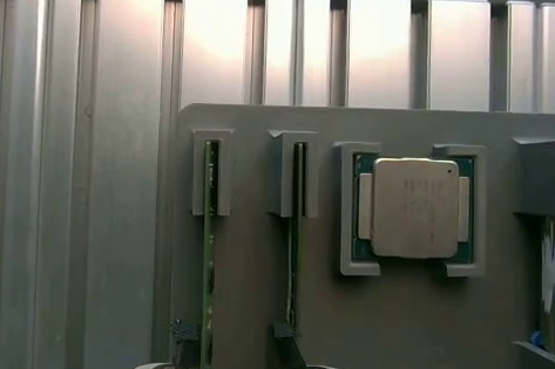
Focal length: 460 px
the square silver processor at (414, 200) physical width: 3.8 centimeters
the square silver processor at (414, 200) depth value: 19.8 centimeters
